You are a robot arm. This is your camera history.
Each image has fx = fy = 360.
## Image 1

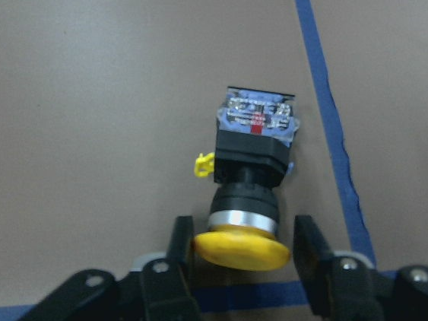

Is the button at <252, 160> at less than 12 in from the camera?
Yes.

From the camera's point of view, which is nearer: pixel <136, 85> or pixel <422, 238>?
Pixel <422, 238>.

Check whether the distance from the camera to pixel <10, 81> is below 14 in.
Yes.

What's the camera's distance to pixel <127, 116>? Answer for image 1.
About 7.6 in.

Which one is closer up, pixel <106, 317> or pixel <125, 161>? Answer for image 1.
Pixel <106, 317>.

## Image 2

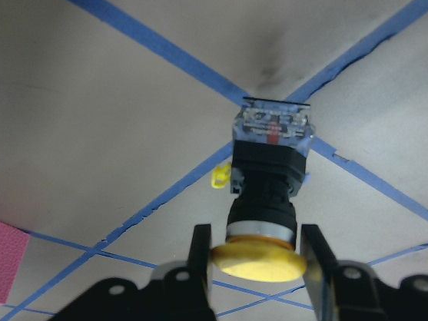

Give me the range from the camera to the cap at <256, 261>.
About 5.3 in.

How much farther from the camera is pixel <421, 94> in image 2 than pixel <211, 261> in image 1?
1.6 in.

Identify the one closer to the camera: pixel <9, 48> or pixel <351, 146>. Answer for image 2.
Pixel <9, 48>.

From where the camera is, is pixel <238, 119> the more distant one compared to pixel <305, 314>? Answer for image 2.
No.

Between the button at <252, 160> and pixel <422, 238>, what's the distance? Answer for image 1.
About 3.5 in.

